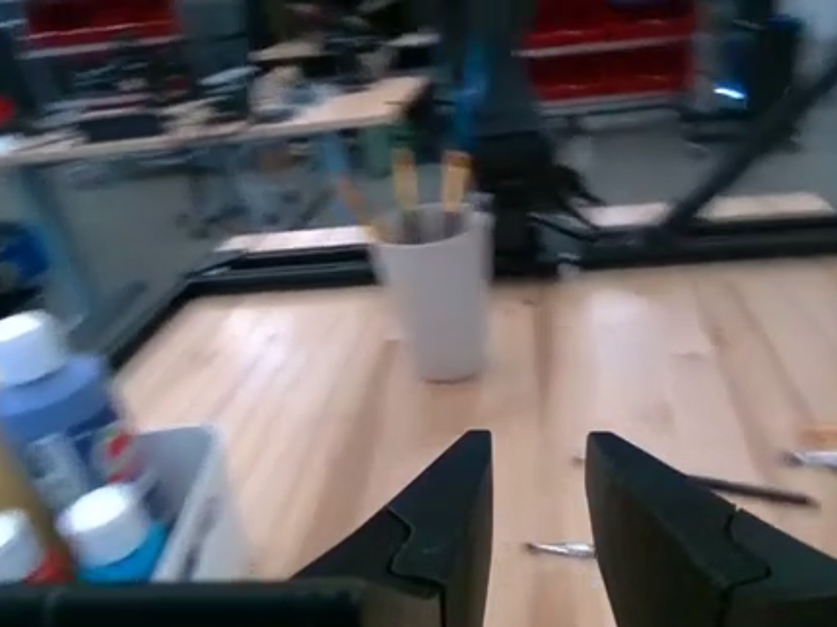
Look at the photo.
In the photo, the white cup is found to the left of the gripper.
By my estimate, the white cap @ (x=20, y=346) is 266 mm from the camera.
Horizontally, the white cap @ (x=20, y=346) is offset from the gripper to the left.
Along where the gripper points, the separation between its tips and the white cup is 331 mm.
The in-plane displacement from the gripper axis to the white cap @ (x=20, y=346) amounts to 209 mm to the left and 32 mm down.
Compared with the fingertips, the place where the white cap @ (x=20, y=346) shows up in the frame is higher.
